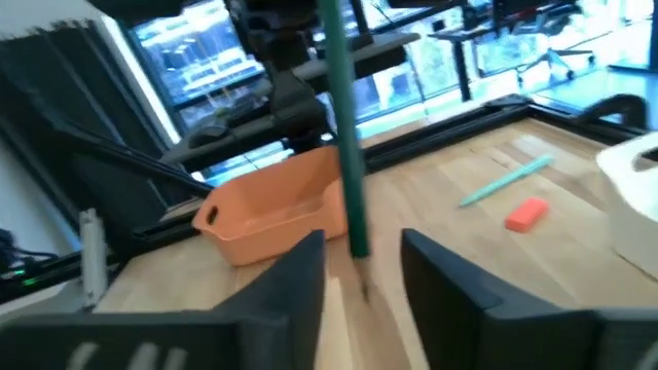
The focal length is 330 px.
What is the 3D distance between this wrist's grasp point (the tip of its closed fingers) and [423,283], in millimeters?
28

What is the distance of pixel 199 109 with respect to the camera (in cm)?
336.8

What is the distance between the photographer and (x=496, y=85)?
332.9cm

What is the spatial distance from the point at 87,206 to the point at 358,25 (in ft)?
3.62

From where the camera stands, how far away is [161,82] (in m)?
3.26

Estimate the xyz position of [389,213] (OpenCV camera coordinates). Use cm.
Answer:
(7.1, 3.6, 43.7)

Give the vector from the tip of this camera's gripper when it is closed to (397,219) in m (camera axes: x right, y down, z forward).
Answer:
(0.068, 0.024, 0.310)

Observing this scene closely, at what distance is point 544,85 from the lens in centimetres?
306.8

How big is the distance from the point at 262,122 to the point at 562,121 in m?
0.69

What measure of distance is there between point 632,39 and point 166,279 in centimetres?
421.0

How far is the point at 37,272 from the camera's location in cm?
60.9

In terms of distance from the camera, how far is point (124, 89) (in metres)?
2.81

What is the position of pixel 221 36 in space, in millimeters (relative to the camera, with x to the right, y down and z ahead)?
(-1058, -1396, 3100)

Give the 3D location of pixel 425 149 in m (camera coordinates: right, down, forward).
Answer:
(0.150, -0.060, 0.554)

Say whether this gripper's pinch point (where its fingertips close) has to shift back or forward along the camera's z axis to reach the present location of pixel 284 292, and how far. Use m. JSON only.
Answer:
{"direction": "back", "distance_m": 0.045}

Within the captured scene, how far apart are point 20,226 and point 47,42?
51.07 inches

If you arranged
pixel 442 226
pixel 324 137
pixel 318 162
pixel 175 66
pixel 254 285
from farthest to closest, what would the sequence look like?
pixel 175 66, pixel 324 137, pixel 318 162, pixel 442 226, pixel 254 285

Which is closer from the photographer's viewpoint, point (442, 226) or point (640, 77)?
point (442, 226)

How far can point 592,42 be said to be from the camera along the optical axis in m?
3.13

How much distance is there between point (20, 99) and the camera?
0.46 meters

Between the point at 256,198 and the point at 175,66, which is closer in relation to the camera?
the point at 256,198

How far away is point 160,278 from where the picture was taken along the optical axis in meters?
0.48

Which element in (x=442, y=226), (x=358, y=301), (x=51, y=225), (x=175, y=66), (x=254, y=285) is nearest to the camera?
(x=254, y=285)

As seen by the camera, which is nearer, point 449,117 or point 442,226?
point 442,226

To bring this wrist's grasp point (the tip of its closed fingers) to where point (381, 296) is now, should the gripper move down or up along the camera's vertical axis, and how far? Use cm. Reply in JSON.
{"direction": "down", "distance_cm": 8.7}

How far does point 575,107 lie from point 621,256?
0.30 metres

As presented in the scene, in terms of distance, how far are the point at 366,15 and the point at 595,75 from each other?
2661 mm
